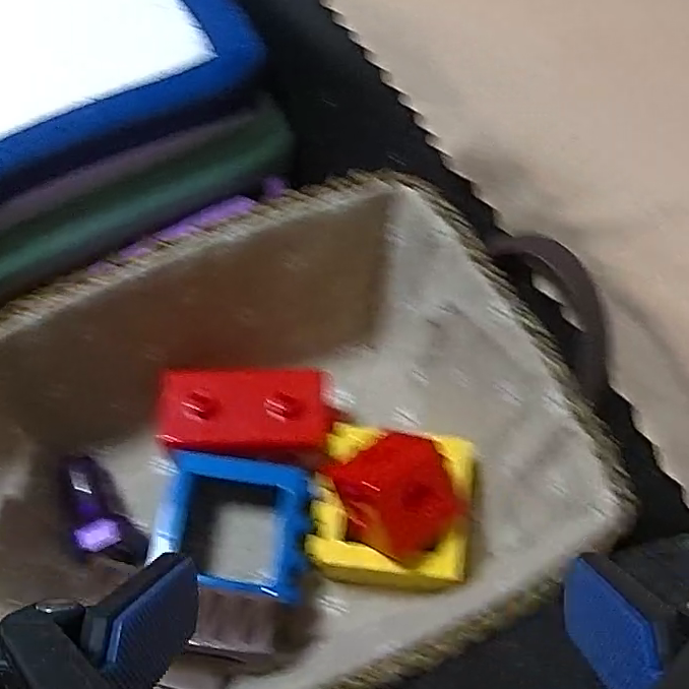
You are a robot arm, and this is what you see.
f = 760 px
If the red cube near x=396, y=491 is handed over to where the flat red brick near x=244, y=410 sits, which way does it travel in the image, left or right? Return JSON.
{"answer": "left"}
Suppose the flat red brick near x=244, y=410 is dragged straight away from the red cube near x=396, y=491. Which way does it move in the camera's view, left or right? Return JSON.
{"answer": "left"}
